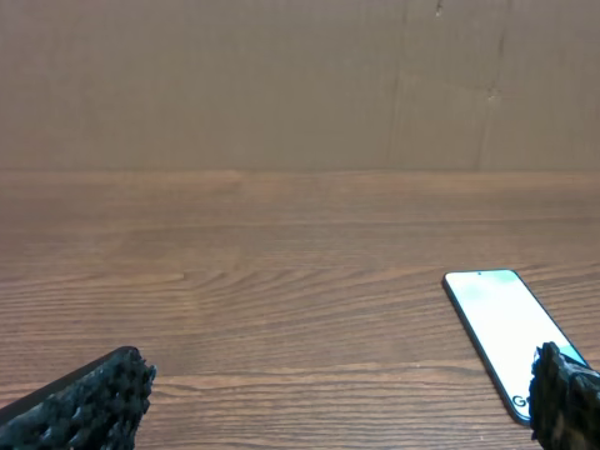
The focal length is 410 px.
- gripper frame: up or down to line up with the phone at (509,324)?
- down
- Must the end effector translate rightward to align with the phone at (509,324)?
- yes
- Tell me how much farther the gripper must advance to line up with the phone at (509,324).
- 19.7 cm
